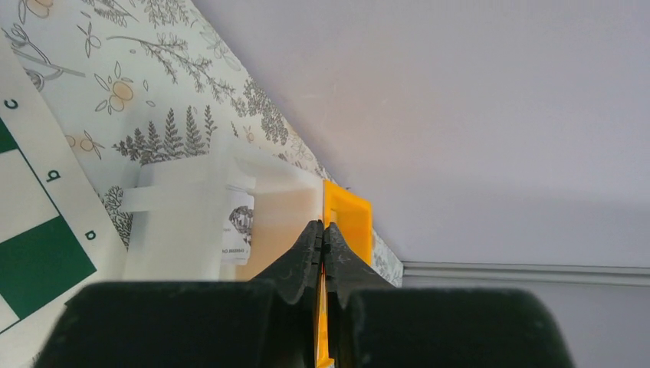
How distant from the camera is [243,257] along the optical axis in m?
0.271

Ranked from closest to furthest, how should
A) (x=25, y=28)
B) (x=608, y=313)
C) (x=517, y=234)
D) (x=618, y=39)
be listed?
1. (x=25, y=28)
2. (x=618, y=39)
3. (x=517, y=234)
4. (x=608, y=313)

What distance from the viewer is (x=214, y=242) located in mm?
161

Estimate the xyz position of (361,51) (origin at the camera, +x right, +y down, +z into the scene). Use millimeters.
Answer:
(30, -117, 283)

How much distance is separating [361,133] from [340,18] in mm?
146

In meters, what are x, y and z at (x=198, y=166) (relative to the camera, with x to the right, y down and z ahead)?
(-0.071, -0.012, 0.182)

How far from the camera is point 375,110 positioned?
1.127 ft

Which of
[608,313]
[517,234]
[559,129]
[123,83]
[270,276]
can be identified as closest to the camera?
[270,276]

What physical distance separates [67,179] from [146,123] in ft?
0.204

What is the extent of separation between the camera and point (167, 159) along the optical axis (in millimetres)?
233

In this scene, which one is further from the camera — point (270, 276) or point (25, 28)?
point (25, 28)

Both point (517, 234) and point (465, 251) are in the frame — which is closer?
point (517, 234)

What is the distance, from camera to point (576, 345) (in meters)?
0.585

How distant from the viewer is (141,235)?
19.4 cm

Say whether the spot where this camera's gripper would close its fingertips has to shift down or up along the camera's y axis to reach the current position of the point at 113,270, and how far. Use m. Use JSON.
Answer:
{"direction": "down", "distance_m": 0.030}

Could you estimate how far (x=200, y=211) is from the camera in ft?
0.539

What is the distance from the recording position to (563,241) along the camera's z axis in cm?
52.8

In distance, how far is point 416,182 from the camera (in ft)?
1.494

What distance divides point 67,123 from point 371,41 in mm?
219

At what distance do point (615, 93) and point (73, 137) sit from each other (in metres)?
0.392

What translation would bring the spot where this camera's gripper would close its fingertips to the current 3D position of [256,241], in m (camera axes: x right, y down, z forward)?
(-0.057, 0.026, 0.129)

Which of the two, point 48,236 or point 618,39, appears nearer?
point 48,236

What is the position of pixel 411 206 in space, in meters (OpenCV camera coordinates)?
(0.134, 0.030, 0.521)

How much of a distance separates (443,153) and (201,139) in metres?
0.267

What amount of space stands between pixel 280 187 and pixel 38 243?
0.485 feet

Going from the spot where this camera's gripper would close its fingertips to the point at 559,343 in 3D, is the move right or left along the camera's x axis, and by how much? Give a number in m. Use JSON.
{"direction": "right", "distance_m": 0.024}

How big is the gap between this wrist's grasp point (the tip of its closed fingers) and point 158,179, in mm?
113
